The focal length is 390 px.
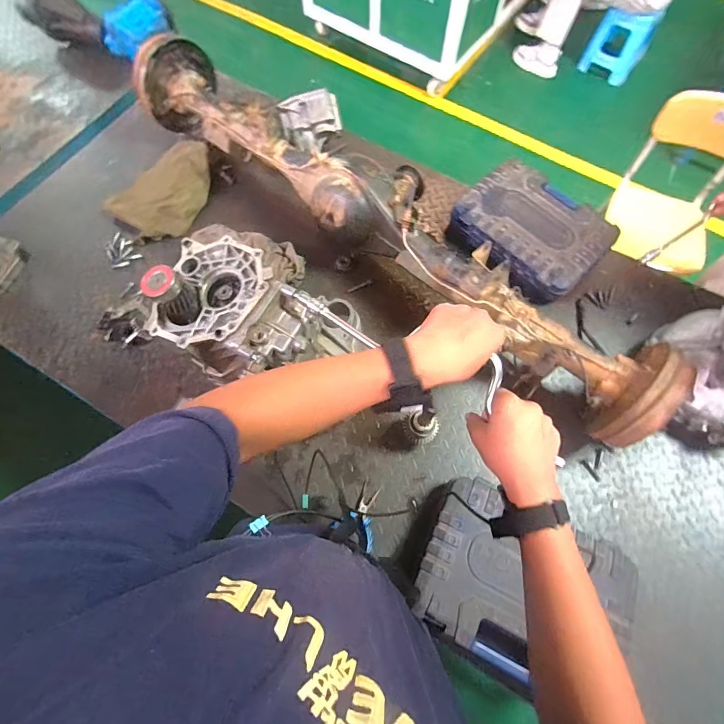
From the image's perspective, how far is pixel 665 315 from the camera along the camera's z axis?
972 millimetres

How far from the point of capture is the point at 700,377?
79.5cm

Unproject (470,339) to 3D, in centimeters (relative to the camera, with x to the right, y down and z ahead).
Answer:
(11.6, -2.4, 42.1)

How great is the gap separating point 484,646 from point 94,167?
1.484m

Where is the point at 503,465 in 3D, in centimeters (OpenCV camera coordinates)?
(15.1, 11.0, 41.9)

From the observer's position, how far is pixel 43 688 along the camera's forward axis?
15.7 cm

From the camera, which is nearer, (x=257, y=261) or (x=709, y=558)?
(x=257, y=261)

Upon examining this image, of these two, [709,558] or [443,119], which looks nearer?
[709,558]

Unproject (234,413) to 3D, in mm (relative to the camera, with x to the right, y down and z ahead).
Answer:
(-118, 48, 363)

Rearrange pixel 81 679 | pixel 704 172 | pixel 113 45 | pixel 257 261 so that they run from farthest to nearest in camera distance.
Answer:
pixel 704 172 > pixel 113 45 > pixel 257 261 > pixel 81 679

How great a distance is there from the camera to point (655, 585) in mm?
758

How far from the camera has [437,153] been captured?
216.0 cm

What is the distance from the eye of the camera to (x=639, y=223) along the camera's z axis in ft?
4.421

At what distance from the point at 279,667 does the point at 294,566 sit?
0.430 ft

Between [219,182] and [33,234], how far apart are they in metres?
0.484

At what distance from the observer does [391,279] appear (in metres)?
1.018

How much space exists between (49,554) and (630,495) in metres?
0.984

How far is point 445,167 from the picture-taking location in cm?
219.1

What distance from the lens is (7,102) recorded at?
1.149m

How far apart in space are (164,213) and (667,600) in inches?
55.63

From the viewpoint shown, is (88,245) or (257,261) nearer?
(257,261)

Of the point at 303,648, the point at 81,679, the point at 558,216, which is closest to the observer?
the point at 81,679

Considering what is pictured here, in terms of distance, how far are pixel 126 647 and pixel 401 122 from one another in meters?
2.437
